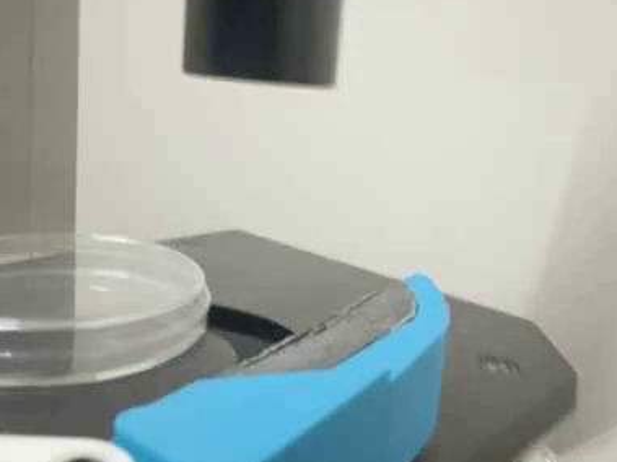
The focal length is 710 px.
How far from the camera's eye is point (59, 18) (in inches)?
11.71

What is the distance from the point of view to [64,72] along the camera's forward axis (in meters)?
0.307

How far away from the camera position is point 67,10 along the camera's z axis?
0.299m

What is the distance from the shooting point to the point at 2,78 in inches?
11.40

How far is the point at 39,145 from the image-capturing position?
30.9cm

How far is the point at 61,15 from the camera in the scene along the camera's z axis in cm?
29.8

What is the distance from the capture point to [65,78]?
30.8 centimetres
